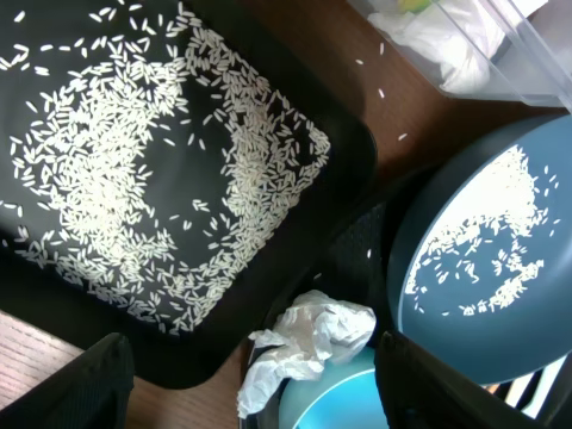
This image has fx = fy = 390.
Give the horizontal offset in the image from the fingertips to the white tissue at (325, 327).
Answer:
The lateral shift required before the jaws line up with the white tissue at (325, 327) is 0.044m right.
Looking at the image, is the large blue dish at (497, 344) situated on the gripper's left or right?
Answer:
Aligning the TCP with the large blue dish at (497, 344) requires a shift to the right.
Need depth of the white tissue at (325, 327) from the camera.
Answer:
From where the picture was taken, the white tissue at (325, 327) is about 0.242m away.
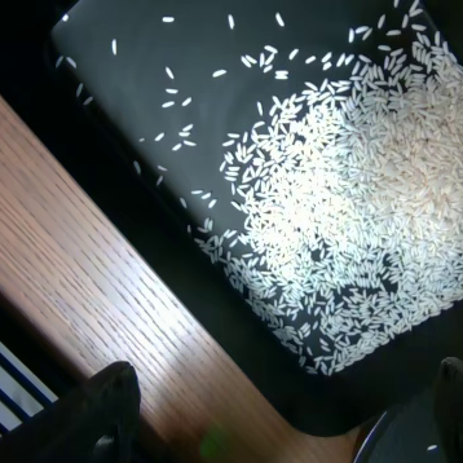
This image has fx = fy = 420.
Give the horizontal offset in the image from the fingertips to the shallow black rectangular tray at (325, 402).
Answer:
The lateral shift required before the jaws line up with the shallow black rectangular tray is 0.024m right.
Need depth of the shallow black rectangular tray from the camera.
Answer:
From where the picture was taken, the shallow black rectangular tray is about 0.247m away.
